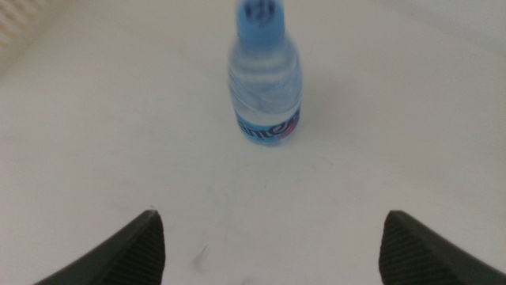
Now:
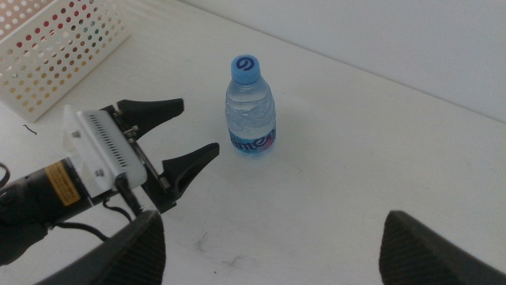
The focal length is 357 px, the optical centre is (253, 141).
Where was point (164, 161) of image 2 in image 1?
moved
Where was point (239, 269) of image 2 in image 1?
out of view
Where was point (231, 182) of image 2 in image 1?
[238, 177]
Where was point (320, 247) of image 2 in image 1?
[358, 271]
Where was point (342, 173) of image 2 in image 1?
[388, 168]
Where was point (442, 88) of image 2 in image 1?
out of view
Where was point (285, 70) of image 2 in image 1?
[311, 23]
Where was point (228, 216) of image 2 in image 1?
[235, 224]
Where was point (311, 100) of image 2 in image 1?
[347, 64]
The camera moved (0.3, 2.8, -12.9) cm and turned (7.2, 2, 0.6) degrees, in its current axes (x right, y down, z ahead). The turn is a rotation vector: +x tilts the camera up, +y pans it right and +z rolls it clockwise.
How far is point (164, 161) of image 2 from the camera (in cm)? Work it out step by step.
Match in image 1: it moved, so can't triangulate
Estimated depth ≈ 37.1 cm
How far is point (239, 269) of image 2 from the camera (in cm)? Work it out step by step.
Match in image 1: out of view, so can't triangulate
Estimated depth ≈ 43.7 cm
